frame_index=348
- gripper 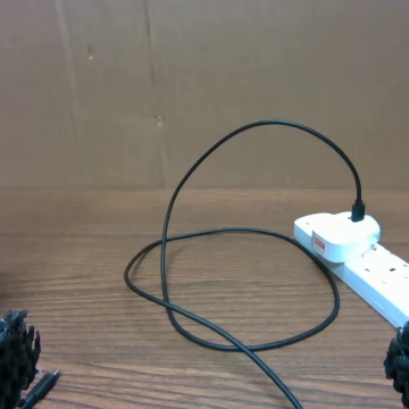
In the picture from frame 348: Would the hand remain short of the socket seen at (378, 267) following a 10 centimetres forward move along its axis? yes
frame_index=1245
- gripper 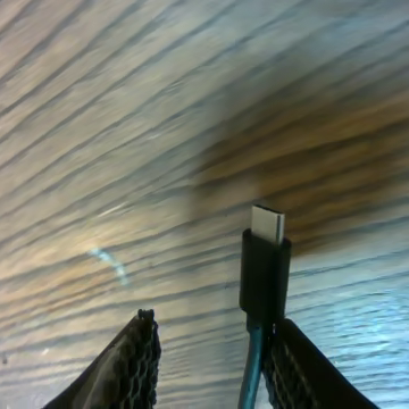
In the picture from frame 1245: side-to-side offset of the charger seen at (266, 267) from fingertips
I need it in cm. right by 1.2 centimetres
